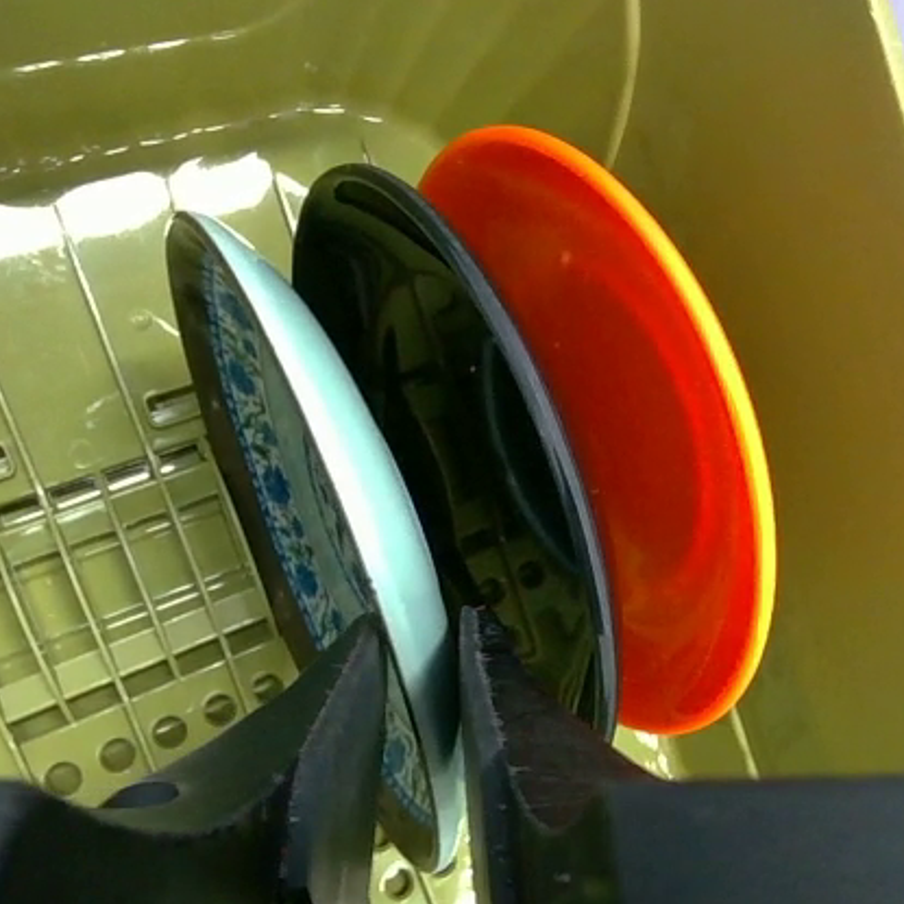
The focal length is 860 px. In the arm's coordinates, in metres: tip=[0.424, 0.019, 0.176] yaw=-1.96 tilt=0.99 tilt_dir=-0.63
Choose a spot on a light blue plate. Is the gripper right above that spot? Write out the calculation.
Light blue plate: at (286, 469)
Going straight down, the gripper lands at: (422, 629)
Gap right in the picture ≈ -0.014 m
Gap up in the picture ≈ 0.036 m
Picture right, in the arm's axes = (cos(yaw), sin(yaw)) = (cos(-1.96), sin(-1.96)) = (-0.379, -0.925)
Picture up, in the arm's axes = (-sin(yaw), cos(yaw)) = (0.925, -0.379)
Move = gap right × picture right + gap up × picture up = -0.014 × (-0.379, -0.925) + 0.036 × (0.925, -0.379) = (0.039, -0.001) m
Target = tip + move = (0.424, 0.019) + (0.039, -0.001) = (0.463, 0.018) m
Length of the move = √(0.039² + (-0.001)²) = 0.039 m
Lined up (within 0.02 m)? 0.039 ≥ 0.02, so no
